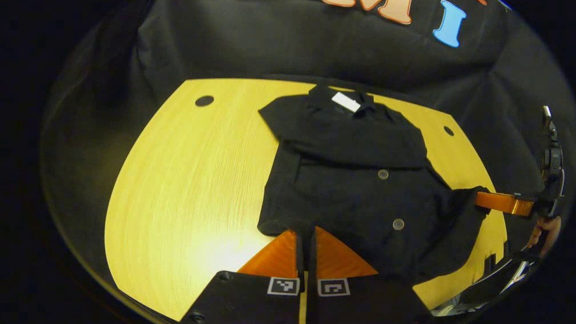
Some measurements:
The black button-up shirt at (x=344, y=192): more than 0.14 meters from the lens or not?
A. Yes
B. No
A
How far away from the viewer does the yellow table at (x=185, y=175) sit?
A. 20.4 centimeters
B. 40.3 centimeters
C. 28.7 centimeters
C
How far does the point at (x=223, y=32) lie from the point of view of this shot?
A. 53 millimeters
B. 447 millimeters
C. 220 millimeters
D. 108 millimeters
B
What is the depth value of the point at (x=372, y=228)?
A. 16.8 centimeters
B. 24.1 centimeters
B
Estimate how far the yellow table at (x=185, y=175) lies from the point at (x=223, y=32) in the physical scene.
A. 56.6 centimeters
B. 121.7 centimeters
A
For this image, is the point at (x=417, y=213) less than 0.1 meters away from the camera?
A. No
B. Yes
A
